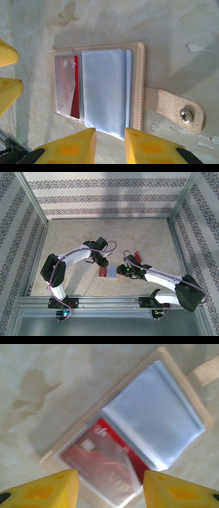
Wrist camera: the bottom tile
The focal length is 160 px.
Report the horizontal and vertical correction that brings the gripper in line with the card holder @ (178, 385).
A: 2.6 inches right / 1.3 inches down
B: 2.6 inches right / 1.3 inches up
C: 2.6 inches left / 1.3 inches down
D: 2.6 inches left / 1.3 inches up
B: 2.6 inches right / 1.3 inches up
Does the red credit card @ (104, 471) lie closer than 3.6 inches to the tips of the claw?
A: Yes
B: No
A: Yes
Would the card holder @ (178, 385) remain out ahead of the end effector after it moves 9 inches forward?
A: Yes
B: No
B: No
